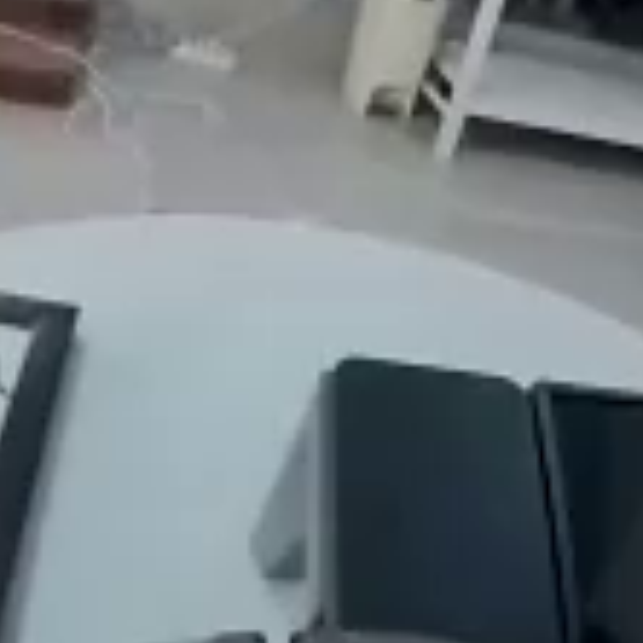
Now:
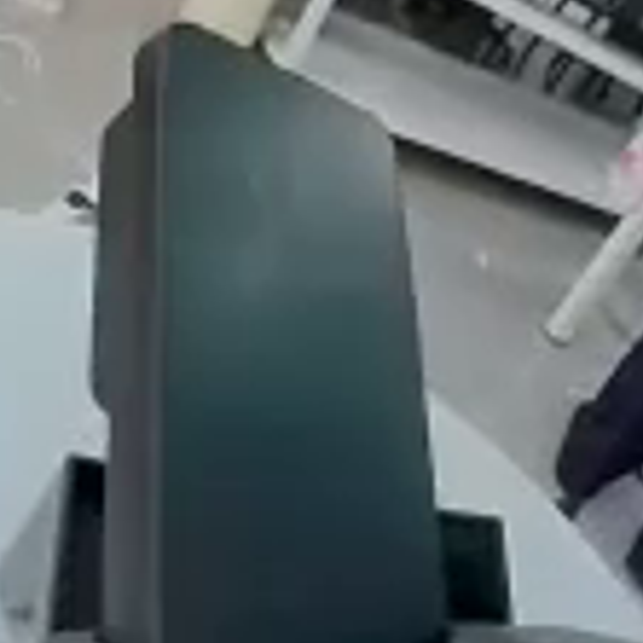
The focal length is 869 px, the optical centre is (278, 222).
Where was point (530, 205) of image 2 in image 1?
out of view
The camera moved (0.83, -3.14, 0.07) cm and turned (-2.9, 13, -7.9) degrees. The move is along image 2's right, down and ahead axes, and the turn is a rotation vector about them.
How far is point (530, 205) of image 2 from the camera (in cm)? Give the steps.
Match in image 1: out of view, so can't triangulate
Depth by eye ≈ 322.2 cm
